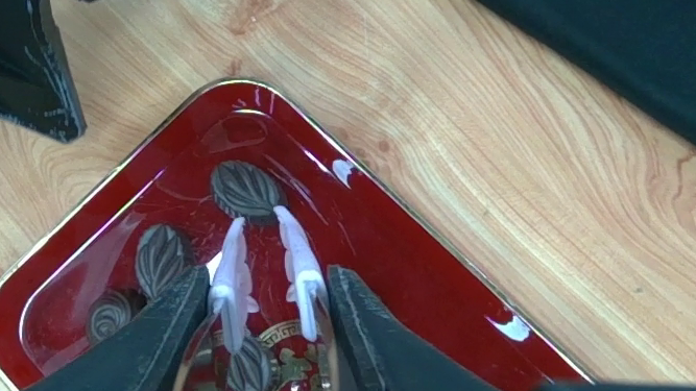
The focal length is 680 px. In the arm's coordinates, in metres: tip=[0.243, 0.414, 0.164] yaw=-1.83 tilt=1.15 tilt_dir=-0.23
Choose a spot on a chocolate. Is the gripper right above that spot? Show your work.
Chocolate: pixel (247, 193)
Spot straight below the gripper: (287, 336)
Offset right in the picture ~ -0.017 m
Offset up in the picture ~ 0.063 m
Picture right, in the arm's axes = (cos(yaw), sin(yaw)) = (cos(-1.83), sin(-1.83)) = (-0.256, -0.967)
Picture up, in the arm's axes = (-sin(yaw), cos(yaw)) = (0.967, -0.256)
Move = offset right * picture right + offset up * picture up = -0.017 * (-0.256, -0.967) + 0.063 * (0.967, -0.256) = (0.065, 0.000) m
Target = tip + move = (0.243, 0.414) + (0.065, 0.000) = (0.308, 0.414) m
Length of the move = sqrt(0.065**2 + 0.000**2) = 0.065 m
Lined up (within 0.02 m)? 0.065 >= 0.02, so no
